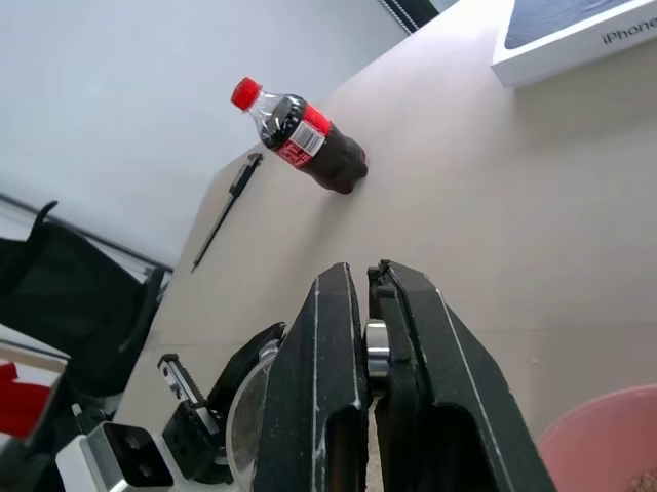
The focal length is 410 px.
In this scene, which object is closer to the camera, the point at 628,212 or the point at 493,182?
the point at 628,212

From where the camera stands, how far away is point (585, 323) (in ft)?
0.688

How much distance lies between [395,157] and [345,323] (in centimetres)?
35.6

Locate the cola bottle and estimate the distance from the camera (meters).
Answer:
(305, 136), 0.387 meters

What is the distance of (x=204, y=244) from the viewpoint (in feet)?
2.327

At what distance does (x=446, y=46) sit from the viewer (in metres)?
0.424

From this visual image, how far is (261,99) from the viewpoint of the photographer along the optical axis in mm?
383

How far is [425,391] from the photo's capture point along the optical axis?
60mm

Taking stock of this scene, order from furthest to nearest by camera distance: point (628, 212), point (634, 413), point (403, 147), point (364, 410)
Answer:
point (403, 147)
point (628, 212)
point (634, 413)
point (364, 410)

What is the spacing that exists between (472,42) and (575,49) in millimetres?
138

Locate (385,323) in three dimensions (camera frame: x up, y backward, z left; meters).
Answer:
(-0.014, -0.071, -0.011)

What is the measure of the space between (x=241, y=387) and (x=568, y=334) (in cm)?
17.4

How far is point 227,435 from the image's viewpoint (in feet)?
0.658

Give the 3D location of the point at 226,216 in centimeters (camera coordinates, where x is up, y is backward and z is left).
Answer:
(4.9, -69.9, 17.0)

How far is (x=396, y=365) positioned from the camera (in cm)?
6.3

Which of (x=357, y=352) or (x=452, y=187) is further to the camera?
(x=452, y=187)

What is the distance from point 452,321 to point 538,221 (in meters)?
0.220

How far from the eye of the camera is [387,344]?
2.62 inches
